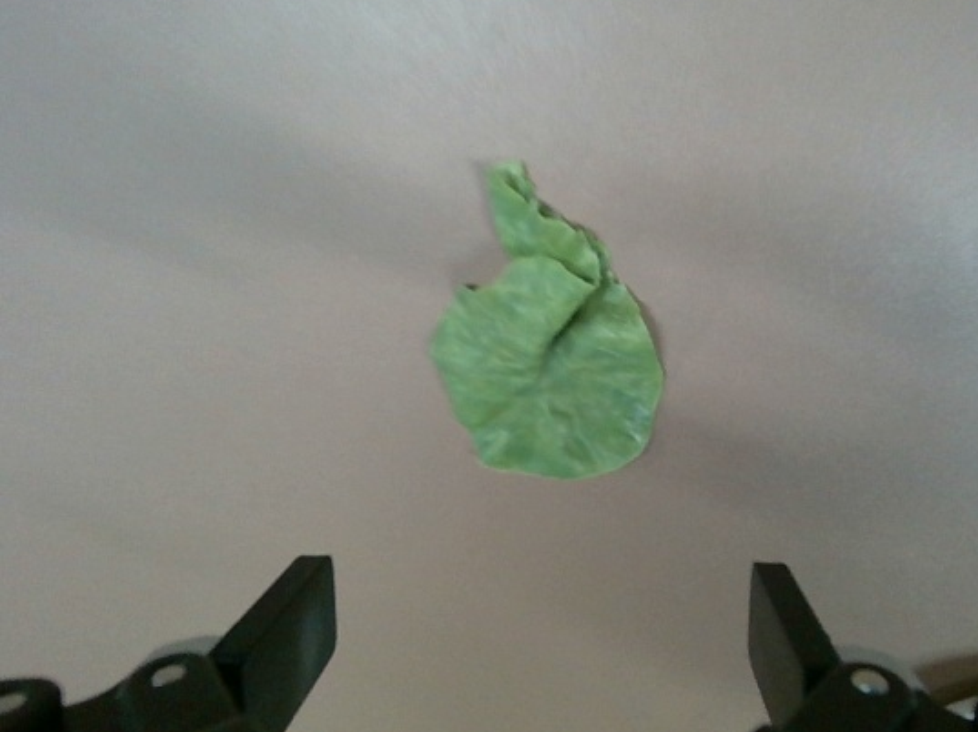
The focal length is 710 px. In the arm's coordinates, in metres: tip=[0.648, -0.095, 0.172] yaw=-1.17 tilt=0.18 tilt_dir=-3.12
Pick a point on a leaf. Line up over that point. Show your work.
Leaf: at (545, 350)
Where the gripper would land: (589, 373)
Error right in the picture: about -0.020 m
Error up in the picture: about 0.013 m
Picture right, in the arm's axes = (cos(yaw), sin(yaw)) = (cos(-1.17), sin(-1.17)) = (0.390, -0.921)
Picture up, in the arm's axes = (-sin(yaw), cos(yaw)) = (0.921, 0.390)
Move = error right * picture right + error up * picture up = -0.020 * (0.390, -0.921) + 0.013 * (0.921, 0.390) = (0.004, 0.023) m
Goal = tip + move = (0.648, -0.095) + (0.004, 0.023) = (0.652, -0.072) m
Length of the move = sqrt(0.004^2 + 0.023^2) = 0.023 m
Lined up already (within 0.02 m)? 0.023 >= 0.02, so no
